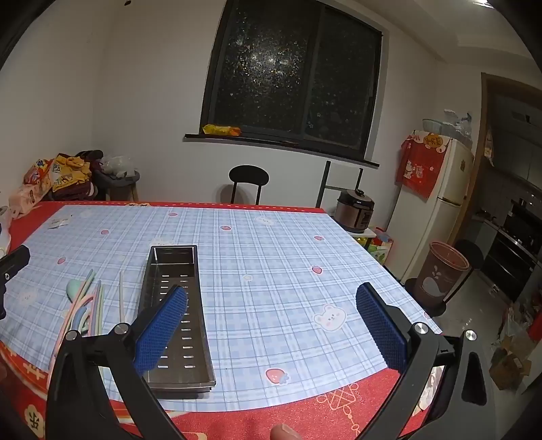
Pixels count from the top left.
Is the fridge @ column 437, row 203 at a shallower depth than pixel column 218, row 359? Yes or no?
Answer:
No
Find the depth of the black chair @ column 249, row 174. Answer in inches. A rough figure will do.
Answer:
48 inches
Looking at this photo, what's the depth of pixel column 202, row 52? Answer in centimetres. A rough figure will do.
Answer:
96 centimetres
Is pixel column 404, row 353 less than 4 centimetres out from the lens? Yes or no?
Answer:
No
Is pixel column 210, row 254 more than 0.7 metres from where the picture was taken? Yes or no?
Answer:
No
